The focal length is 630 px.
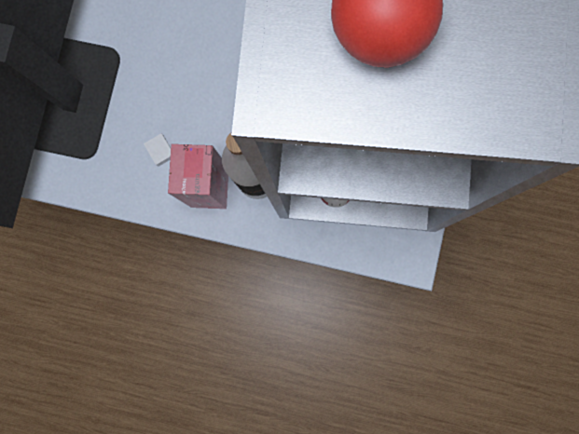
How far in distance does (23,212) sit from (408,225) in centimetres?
140.2

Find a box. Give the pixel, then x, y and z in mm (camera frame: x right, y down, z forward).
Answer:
[198, 176], at (-141, -63, 978)

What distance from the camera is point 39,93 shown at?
1.078 meters

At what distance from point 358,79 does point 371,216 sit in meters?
0.628

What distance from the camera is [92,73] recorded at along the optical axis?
1.186 meters

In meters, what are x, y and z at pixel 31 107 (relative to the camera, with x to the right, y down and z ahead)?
(-0.434, -0.184, 1.065)

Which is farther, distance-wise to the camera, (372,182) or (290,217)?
(290,217)

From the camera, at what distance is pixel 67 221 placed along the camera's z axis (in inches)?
79.66

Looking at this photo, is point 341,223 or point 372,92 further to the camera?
point 341,223

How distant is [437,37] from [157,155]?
736 millimetres

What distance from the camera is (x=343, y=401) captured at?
1924mm

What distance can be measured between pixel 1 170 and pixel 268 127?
671 mm

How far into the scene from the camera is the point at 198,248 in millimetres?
1995

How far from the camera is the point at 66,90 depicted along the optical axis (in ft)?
3.680

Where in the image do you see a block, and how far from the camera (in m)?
(158, 149), 1.155 m

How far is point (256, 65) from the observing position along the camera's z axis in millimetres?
519

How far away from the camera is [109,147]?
117.9 cm

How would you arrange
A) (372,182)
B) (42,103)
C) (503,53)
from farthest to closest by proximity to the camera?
1. (42,103)
2. (372,182)
3. (503,53)

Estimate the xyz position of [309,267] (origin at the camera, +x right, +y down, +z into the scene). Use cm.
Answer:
(6.2, 15.8, 197.2)
